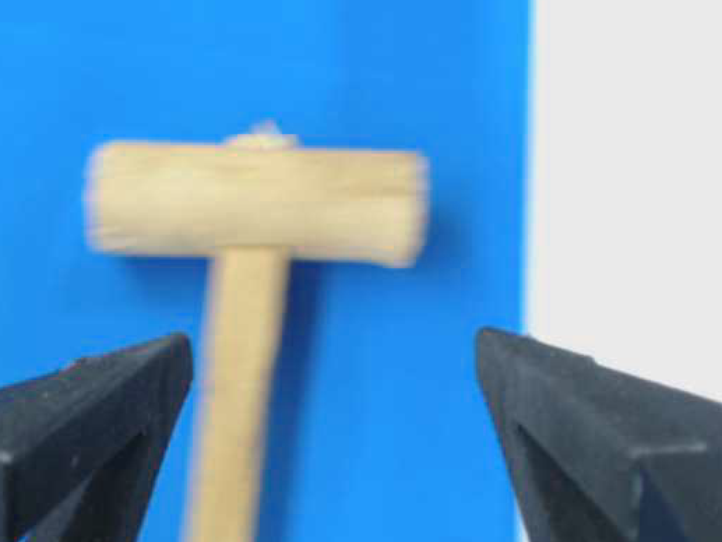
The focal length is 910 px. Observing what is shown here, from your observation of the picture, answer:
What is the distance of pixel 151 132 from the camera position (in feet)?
1.22

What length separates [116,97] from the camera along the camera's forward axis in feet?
1.25

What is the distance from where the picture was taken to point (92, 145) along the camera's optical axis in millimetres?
368

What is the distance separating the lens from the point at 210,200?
0.32 m

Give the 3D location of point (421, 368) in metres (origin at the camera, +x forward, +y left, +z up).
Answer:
(0.321, -0.021, -0.034)

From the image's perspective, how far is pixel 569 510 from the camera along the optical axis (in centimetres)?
12.3

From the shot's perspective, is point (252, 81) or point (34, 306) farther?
point (252, 81)

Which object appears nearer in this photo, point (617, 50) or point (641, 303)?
point (641, 303)

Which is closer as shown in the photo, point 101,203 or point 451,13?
point 101,203

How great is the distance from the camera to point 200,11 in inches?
16.11

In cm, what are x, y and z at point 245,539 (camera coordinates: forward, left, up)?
(27.5, 3.5, -8.2)

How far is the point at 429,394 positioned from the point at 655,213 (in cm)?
11.7

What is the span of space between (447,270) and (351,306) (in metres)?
0.04

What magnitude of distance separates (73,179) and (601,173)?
0.685 feet

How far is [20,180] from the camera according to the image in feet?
1.18

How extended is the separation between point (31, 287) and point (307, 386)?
0.11 meters

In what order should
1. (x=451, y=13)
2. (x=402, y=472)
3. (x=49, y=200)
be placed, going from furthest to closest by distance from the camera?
(x=451, y=13)
(x=49, y=200)
(x=402, y=472)

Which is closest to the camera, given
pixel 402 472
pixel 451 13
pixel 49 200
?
pixel 402 472

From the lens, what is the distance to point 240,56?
0.40 meters

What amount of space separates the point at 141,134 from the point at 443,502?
191mm

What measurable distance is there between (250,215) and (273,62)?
10.5cm

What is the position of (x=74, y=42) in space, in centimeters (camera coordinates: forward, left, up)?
(39.8, 12.5, 10.0)

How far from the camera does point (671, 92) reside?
38.5 centimetres
